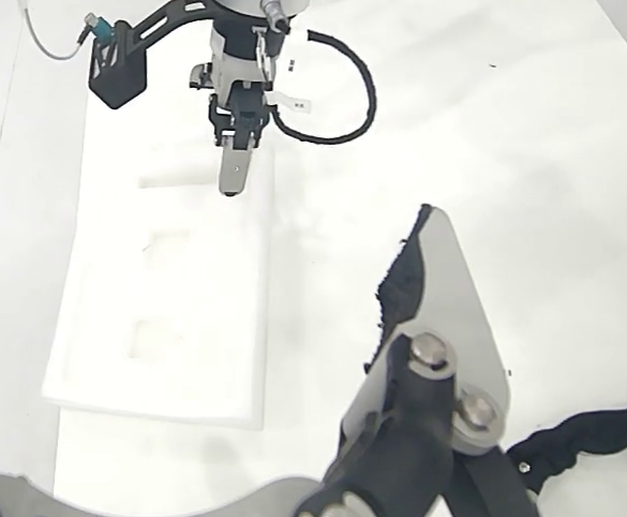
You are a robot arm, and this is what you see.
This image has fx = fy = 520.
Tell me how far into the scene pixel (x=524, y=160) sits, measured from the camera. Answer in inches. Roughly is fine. Somewhere near 21 in.
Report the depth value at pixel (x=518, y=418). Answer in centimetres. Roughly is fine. 45 cm from the camera.
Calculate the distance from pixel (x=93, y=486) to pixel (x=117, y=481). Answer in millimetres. About 24 mm apart.
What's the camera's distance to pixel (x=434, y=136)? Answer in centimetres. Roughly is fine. 56 cm from the camera.
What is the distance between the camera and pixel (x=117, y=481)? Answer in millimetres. Pixel (x=117, y=481) sits about 448 mm away.
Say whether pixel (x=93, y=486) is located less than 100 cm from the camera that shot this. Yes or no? Yes.
